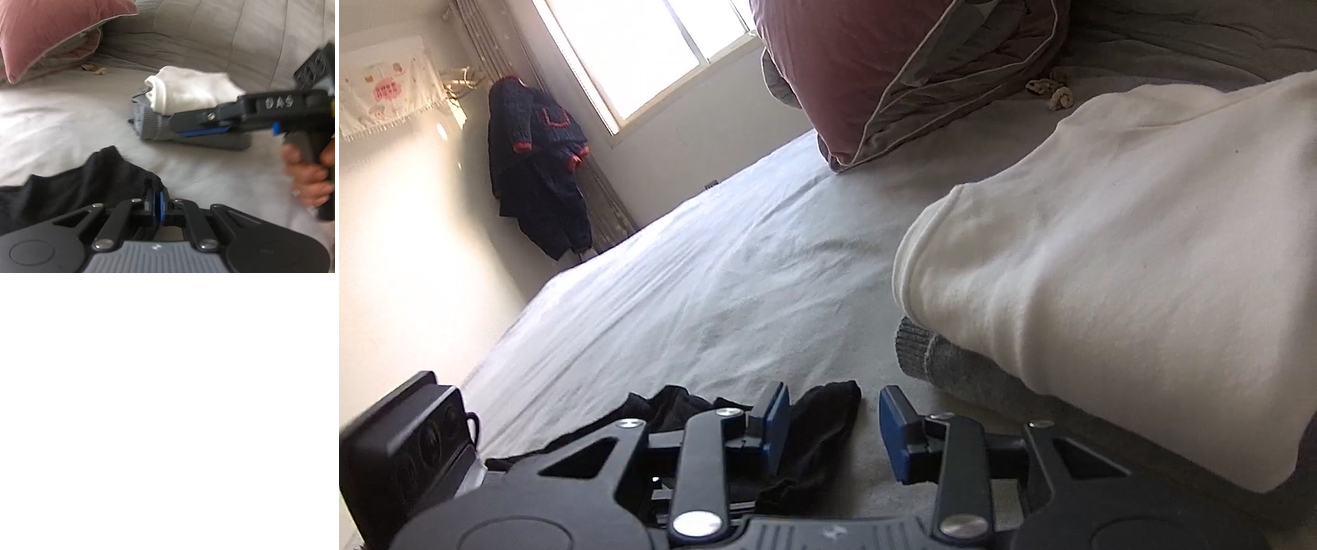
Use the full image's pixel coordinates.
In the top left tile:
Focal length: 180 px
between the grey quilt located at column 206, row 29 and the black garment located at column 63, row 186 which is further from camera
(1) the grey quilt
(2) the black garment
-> 1
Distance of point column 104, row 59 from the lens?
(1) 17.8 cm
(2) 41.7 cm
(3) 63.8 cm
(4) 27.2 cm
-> 3
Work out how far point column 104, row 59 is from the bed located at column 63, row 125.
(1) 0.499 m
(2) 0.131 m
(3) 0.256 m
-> 1
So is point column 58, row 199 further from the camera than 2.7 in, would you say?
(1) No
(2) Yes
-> 2
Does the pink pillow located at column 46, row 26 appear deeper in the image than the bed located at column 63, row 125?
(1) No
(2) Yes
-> 2
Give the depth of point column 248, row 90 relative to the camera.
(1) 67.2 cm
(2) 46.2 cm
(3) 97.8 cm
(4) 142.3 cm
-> 2
